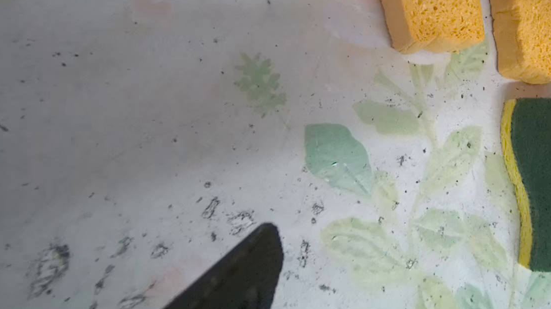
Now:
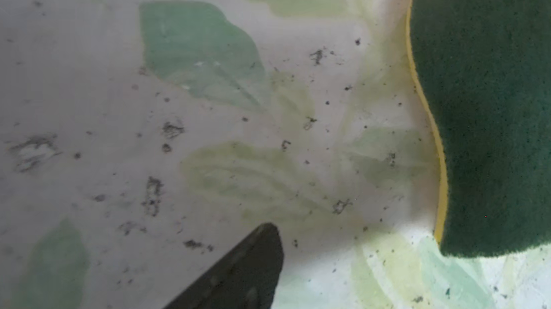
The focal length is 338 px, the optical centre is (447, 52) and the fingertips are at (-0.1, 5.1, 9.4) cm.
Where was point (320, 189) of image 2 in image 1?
[399, 251]
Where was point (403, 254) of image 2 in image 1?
[447, 299]
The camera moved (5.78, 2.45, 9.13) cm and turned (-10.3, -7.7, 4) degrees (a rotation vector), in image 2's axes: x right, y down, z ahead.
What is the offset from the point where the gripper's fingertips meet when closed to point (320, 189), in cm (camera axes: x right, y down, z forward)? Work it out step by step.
Match in image 1: (399, 251)
Lens distortion: small
Corrected for the turn = (399, 251) rotated by (10.3, 7.7, -4) degrees = (458, 176)
Disparity in x = 458 - 320 = 138 px
Pixels from centre = 458 - 447 = 11 px
Depth = (focal length * move right - pixels from centre * move ahead) / disparity = (338 * 5.78 - 11 * 9.13) / 138 = (1953.64 - 100.43) / 138 = 1853.21 / 138 = 13.4 cm
Right of the camera ~ -5.0 cm
Down from the camera ~ 5.1 cm
Offset = (right, down, depth) - fingertips = (-5.0, 5.1, 13.4) - (-0.1, 5.1, 9.4) = (-4.9, 0.0, 4.0) cm
Between the fingers? no
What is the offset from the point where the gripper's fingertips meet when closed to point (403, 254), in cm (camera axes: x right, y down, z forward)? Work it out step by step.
Match in image 1: (447, 299)
Lens distortion: small
Corrected for the turn = (447, 299) rotated by (10.3, 7.7, -4) degrees = (504, 216)
Disparity in x = 504 - 403 = 101 px
Pixels from centre = 504 - 447 = 57 px
Depth = (focal length * move right - pixels from centre * move ahead) / disparity = (338 * 5.78 - 57 * 9.13) / 101 = (1953.64 - 520.41) / 101 = 1433.23 / 101 = 14.2 cm
Right of the camera ~ -1.8 cm
Down from the camera ~ 7.9 cm
Offset = (right, down, depth) - fingertips = (-1.8, 7.9, 14.2) - (-0.1, 5.1, 9.4) = (-1.7, 2.8, 4.8) cm
Between the fingers? no
